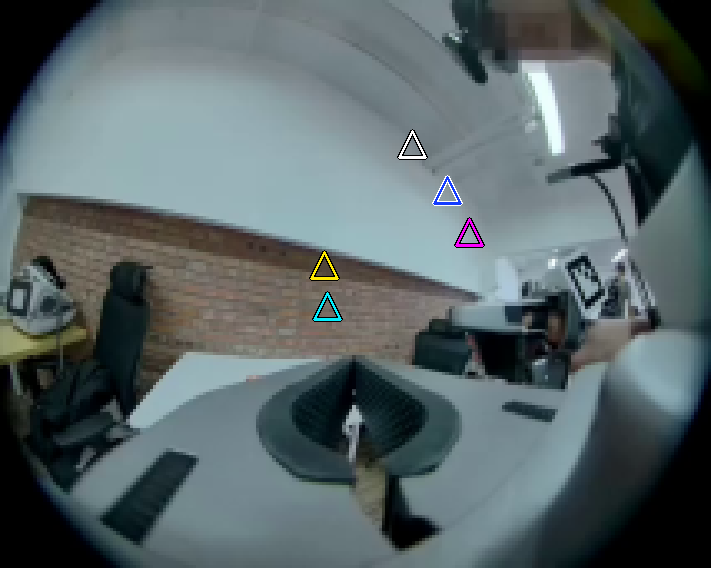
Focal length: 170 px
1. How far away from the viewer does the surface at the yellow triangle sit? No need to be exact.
4 feet
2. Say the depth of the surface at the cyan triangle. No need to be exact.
4 feet
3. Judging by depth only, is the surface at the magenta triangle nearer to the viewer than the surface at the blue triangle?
no
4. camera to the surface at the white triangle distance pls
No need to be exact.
5 feet
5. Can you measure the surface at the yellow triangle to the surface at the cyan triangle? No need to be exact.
1 foot
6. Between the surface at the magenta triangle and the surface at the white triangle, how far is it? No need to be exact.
5 feet
